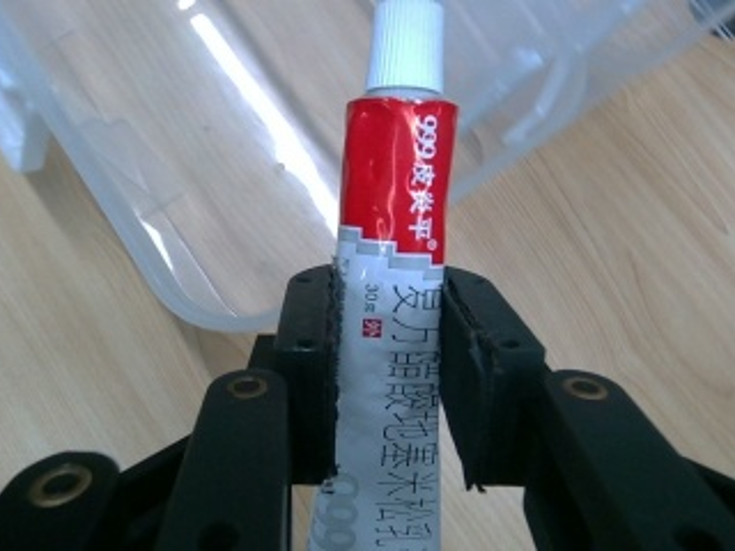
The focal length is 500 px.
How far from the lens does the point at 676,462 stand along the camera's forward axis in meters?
0.06

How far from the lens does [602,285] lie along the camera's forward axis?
0.954 feet

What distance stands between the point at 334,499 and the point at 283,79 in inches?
10.04

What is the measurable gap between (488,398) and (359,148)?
51mm

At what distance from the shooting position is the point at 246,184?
0.28m

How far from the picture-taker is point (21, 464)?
24.7 centimetres

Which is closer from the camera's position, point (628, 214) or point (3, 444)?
point (3, 444)

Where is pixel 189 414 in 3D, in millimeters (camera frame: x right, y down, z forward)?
(-94, 73, 259)

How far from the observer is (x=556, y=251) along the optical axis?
0.29m

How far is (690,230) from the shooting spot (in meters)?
0.30

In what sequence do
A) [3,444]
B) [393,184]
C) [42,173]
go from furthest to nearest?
[42,173] → [3,444] → [393,184]

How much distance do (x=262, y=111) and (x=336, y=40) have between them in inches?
2.49

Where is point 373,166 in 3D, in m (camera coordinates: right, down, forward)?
(0.001, -0.020, 0.094)

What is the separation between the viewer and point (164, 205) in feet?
0.89

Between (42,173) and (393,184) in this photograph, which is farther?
(42,173)

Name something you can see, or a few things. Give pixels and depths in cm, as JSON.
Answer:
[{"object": "ointment tube", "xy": [391, 285], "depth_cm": 9.5}]

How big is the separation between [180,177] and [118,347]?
99 millimetres

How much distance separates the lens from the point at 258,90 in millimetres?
288
